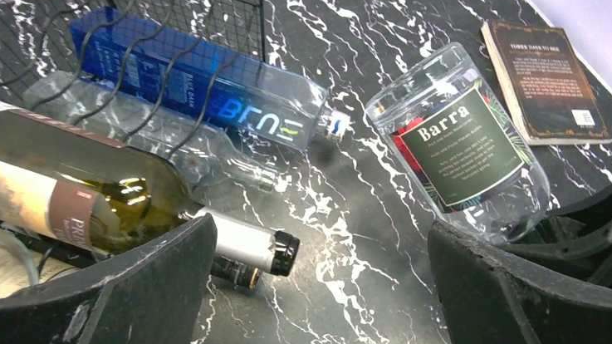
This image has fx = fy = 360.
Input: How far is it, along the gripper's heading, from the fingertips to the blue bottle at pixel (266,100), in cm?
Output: 22.5
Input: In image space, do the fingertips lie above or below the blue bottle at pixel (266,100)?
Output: below
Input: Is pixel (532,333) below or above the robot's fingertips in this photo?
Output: below
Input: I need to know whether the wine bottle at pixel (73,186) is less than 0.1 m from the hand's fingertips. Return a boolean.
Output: false
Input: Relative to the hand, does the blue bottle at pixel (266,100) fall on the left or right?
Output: left
